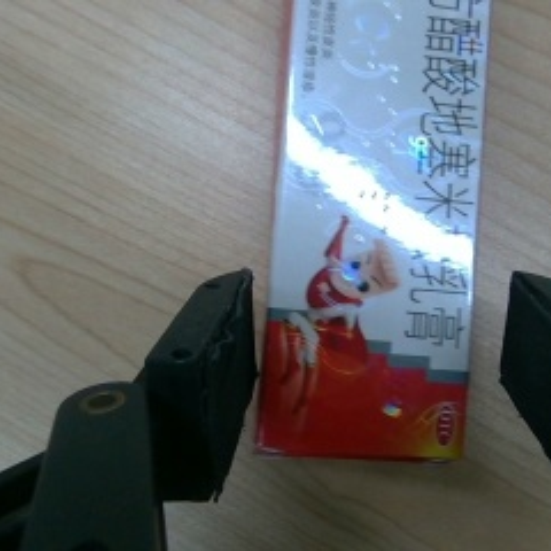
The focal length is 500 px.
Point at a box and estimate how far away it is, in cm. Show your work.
Location: (379, 230)
Endpoints: (274, 221), (473, 234)
Apparent size = √((473 − 274)² + (234 − 221)²) = 199 px
True size ≈ 4.3 cm
Depth = focal length × true size ÷ apparent size = 500 × 4.3 ÷ 199 = 10.8 cm
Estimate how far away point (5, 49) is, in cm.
11.8
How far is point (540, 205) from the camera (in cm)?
12.4
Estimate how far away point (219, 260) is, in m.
0.119
